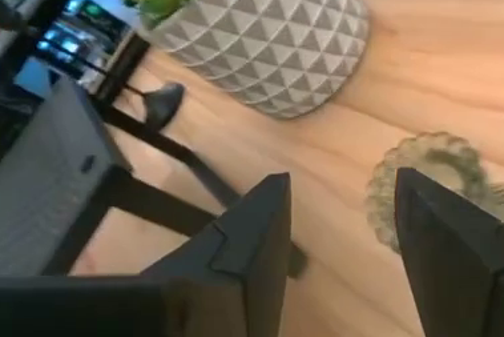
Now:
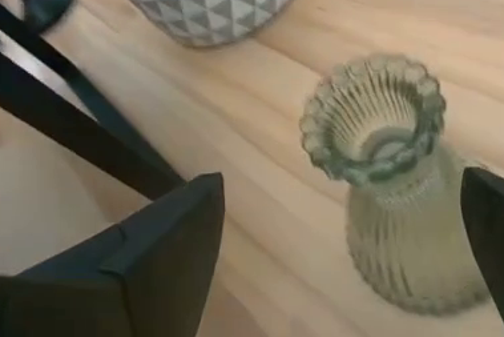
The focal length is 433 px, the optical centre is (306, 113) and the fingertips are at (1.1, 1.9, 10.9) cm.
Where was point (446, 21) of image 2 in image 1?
out of view
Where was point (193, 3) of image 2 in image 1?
[274, 85]
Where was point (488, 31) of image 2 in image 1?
out of view
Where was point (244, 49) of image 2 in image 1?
[327, 114]
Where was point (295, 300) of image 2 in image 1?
out of view
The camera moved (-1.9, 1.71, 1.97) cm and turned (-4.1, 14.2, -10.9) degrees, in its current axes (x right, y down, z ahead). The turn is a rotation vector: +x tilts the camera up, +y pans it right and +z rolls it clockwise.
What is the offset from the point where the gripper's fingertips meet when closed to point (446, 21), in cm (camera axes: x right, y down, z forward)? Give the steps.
Same point in image 1: out of view, so can't triangulate
Depth by eye ≈ 24.3 cm
Right of the camera = (x - centre x) · depth / focal length = (446 - 306) · 24.3 / 433 = 7.9 cm
Down from the camera = (y - centre y) · depth / focal length = (21 - 113) · 24.3 / 433 = -5.2 cm
From the fingertips = (right, down, depth) - fingertips = (7.9, -5.2, 24.3) - (1.1, 1.9, 10.9) = (6.8, -7.1, 13.4) cm
Between the fingers? no
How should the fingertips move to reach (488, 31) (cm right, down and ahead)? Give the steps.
Same point in image 1: out of view, so can't triangulate
Depth by eye ≈ 23.0 cm
Right of the camera = (x - centre x) · depth / focal length = (488 - 306) · 23.0 / 433 = 9.7 cm
Down from the camera = (y - centre y) · depth / focal length = (31 - 113) · 23.0 / 433 = -4.4 cm
From the fingertips = (right, down, depth) - fingertips = (9.7, -4.4, 23.0) - (1.1, 1.9, 10.9) = (8.6, -6.3, 12.1) cm
Between the fingers? no
